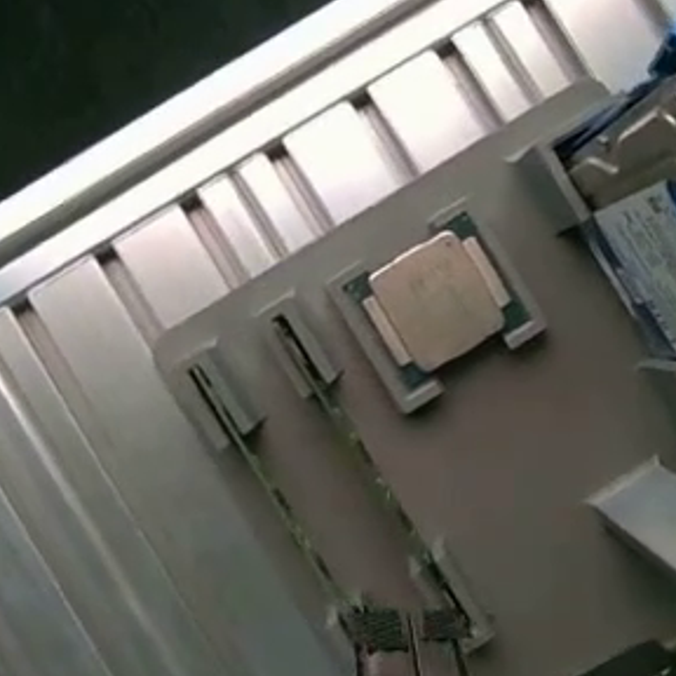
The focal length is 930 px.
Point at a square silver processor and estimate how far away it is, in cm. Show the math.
Position in the image: (440, 299)
Opposite edges: (381, 335), (492, 268)
Apparent size = sqrt((492 - 381)^2 + (335 - 268)^2) = 130 px
True size: about 4.8 cm
Distance = focal length * true size / apparent size = 930 * 4.8 / 130 = 34.3 cm
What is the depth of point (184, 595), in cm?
36.7
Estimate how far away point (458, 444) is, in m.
0.357
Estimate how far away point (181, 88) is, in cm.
121.0
